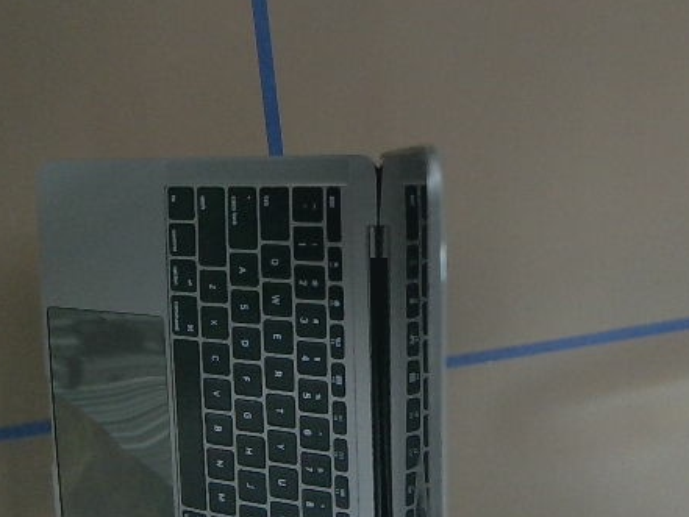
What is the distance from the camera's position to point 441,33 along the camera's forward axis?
48.9 centimetres

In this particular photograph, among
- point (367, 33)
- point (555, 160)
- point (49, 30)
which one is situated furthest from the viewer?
point (555, 160)

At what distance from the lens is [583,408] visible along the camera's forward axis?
55.5 centimetres

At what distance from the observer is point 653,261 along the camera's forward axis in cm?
54.5

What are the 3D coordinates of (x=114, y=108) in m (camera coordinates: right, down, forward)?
(-0.144, -0.094, 0.461)

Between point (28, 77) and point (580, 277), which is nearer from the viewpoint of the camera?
point (28, 77)

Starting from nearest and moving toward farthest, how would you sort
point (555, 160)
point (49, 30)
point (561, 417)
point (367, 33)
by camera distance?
point (49, 30)
point (367, 33)
point (555, 160)
point (561, 417)

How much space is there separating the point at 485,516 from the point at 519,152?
0.276 meters

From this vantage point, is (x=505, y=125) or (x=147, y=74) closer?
(x=147, y=74)

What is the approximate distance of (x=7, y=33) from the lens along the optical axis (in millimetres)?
444

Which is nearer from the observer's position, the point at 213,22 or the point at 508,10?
the point at 213,22

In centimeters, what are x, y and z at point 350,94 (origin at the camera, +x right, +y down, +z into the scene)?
(0.4, -11.1, 48.5)

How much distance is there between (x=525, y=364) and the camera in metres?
0.541

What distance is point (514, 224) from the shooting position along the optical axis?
0.522 m

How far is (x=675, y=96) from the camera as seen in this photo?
0.524m

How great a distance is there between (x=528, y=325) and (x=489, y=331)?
31 mm

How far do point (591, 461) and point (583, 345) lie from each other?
0.094 metres

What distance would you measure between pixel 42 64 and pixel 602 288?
0.415 m

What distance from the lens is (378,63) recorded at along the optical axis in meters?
0.485

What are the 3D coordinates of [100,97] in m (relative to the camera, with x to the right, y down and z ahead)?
(-0.152, -0.101, 0.458)

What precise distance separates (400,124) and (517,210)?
0.353 feet

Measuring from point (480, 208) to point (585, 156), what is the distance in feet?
0.289

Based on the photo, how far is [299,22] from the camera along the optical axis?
47.1 cm
